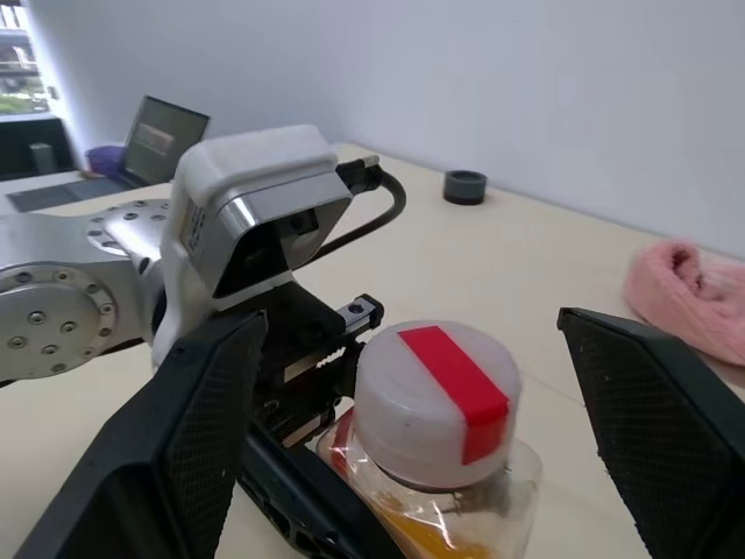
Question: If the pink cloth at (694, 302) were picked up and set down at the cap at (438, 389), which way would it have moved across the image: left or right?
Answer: Left

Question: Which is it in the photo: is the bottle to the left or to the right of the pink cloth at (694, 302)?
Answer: Left

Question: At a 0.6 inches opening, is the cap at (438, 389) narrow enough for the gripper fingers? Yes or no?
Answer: No

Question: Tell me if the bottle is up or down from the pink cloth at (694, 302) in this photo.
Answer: Down

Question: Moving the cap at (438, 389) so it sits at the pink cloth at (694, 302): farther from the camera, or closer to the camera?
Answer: Farther

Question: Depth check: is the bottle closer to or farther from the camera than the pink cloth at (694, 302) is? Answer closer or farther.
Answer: Closer

